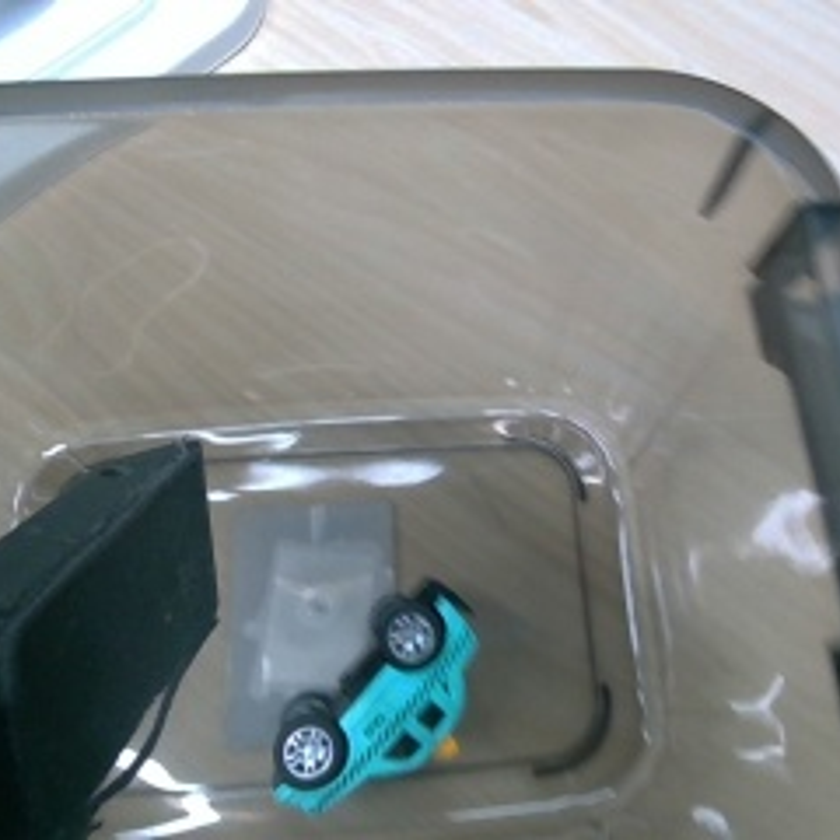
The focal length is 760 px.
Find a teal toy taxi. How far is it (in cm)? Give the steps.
Position in the image: (362, 733)
Endpoints: (345, 678), (431, 755)
Size in pixels = √((431 − 345)² + (755 − 678)²) = 115 px
True size ≈ 2.9 cm
Depth = focal length × true size / size in pixels = 760 × 2.9 / 115 = 19.2 cm
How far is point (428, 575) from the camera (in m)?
0.24
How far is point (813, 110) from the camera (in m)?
0.32
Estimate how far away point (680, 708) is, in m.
0.23
